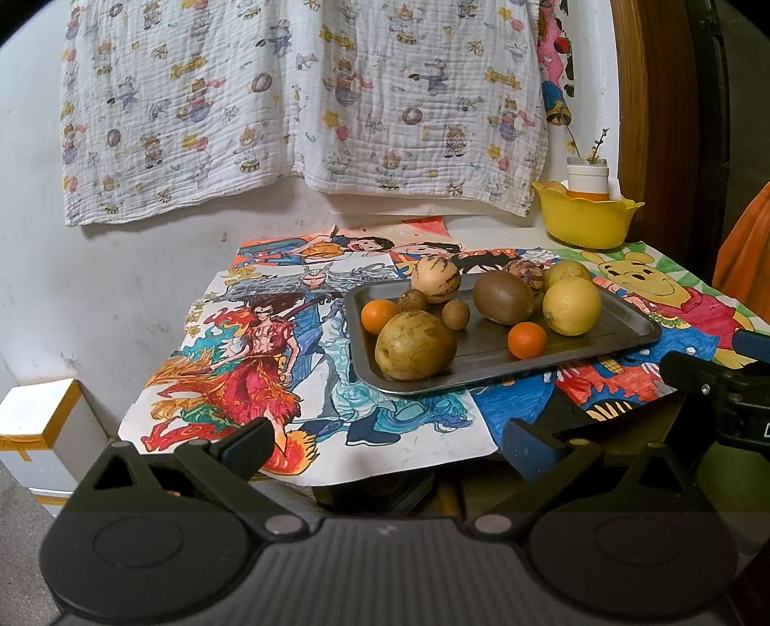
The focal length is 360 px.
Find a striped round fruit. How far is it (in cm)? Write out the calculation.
Position in the image: (435, 279)
Opposite edges: (417, 261), (453, 295)
Span in pixels = √((453 − 417)² + (295 − 261)²) = 50 px
Actual span ≈ 5.3 cm
Distance from the camera = focal length × actual span / span in pixels = 360 × 5.3 / 50 = 38.2 cm
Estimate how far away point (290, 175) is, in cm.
57.0
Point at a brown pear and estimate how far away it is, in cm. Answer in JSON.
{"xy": [415, 345], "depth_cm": 23.6}
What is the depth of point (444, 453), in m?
0.201
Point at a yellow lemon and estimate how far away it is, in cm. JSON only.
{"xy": [572, 306], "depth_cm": 28.9}
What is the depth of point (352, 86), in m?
0.478
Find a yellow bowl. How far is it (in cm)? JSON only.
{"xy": [584, 219], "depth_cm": 51.5}
